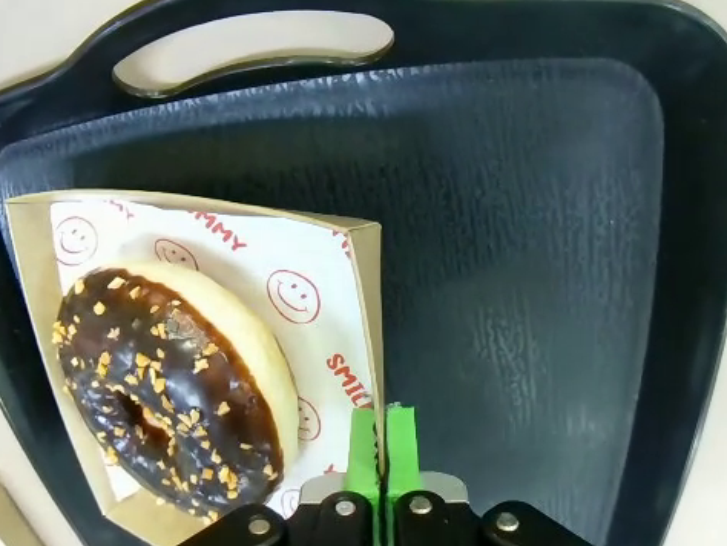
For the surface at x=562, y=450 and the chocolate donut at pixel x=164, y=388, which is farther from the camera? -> The surface at x=562, y=450 is more distant.
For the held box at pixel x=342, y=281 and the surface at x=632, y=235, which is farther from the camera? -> The surface at x=632, y=235 is more distant.
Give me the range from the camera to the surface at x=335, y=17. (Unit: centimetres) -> That's 14.7cm.
